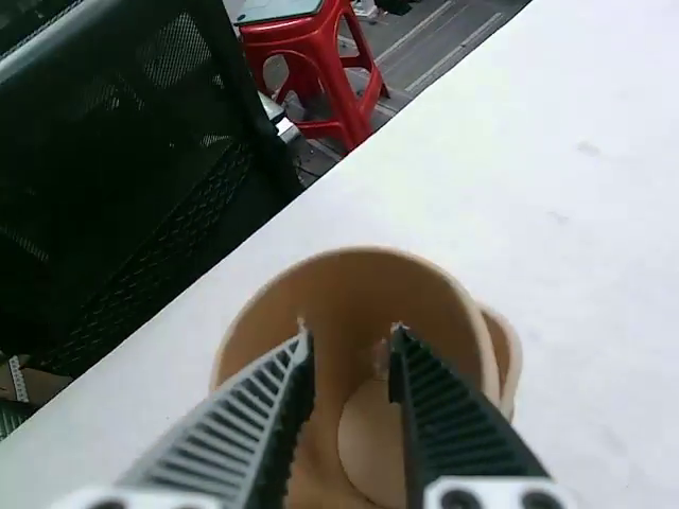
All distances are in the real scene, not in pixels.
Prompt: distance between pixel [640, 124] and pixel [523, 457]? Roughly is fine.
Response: About 0.29 meters apart.

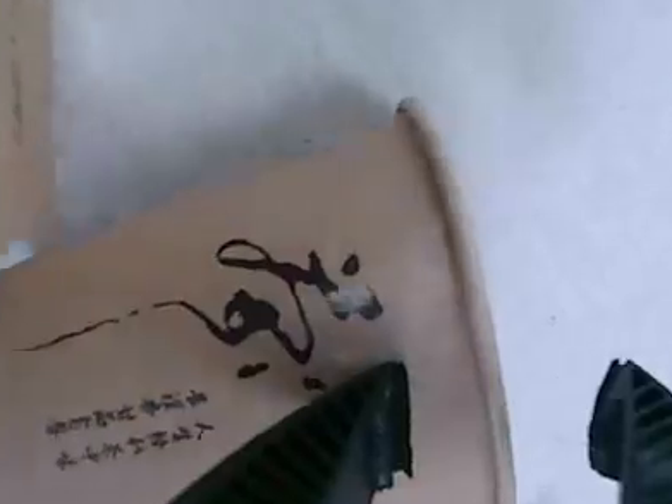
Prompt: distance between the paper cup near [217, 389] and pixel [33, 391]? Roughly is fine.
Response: About 0.03 meters apart.

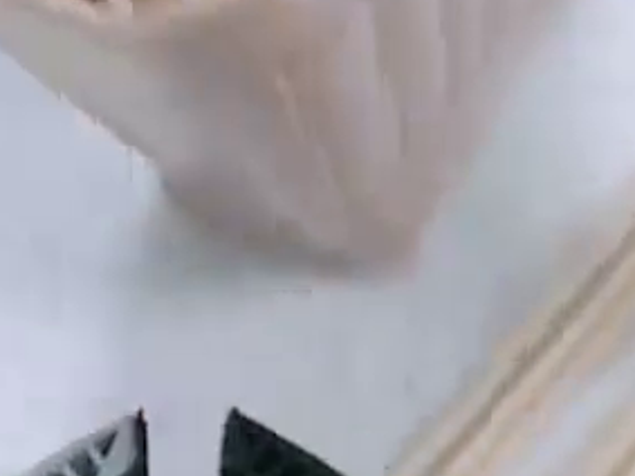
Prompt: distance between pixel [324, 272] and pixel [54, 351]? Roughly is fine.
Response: About 0.07 meters apart.

